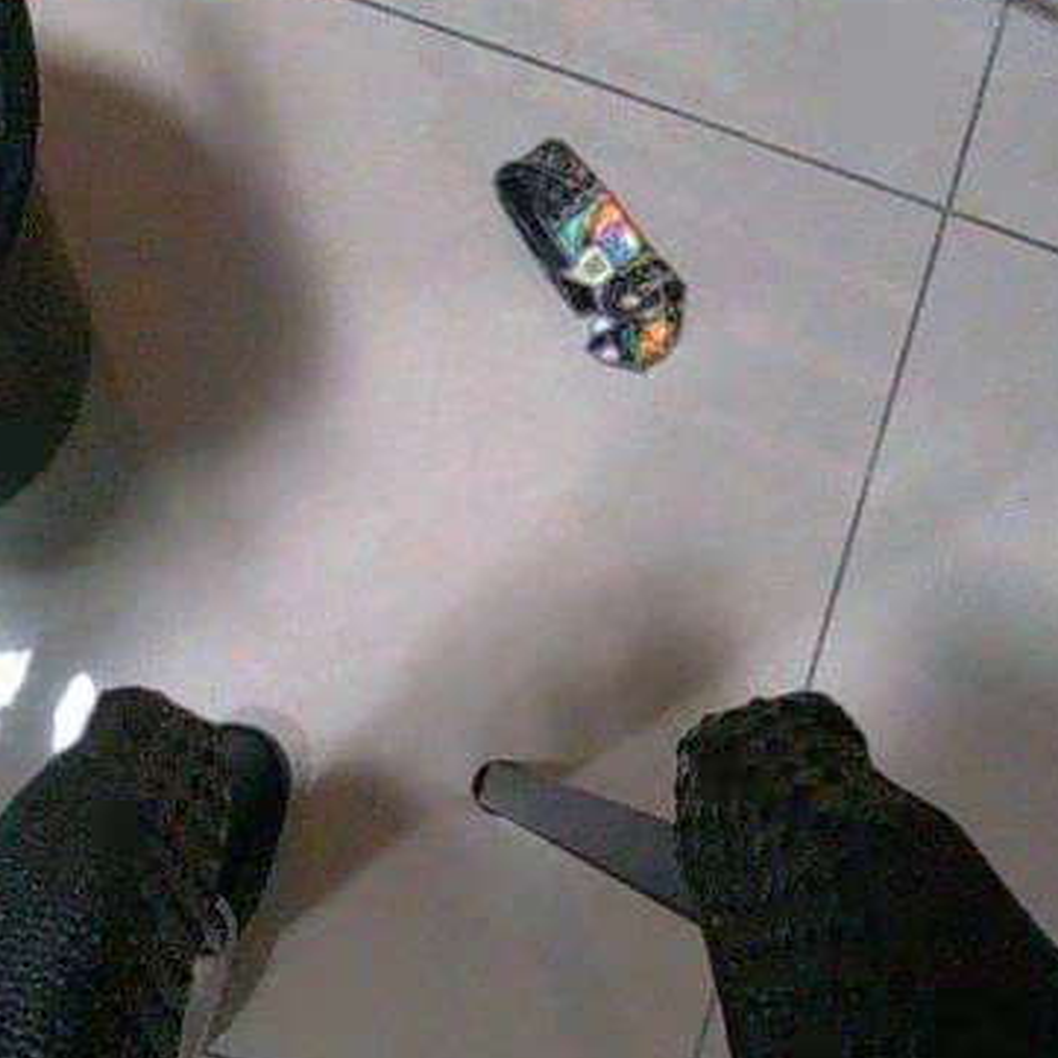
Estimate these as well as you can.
**Question:** Measured side to side, is the small dark wrapper at pixel x=596, y=256 larger than 9 centimeters? Answer yes or no.
**Answer:** no

**Question:** Sanity check: how long is the small dark wrapper at pixel x=596, y=256 really? Use cm.
**Answer:** 12.7

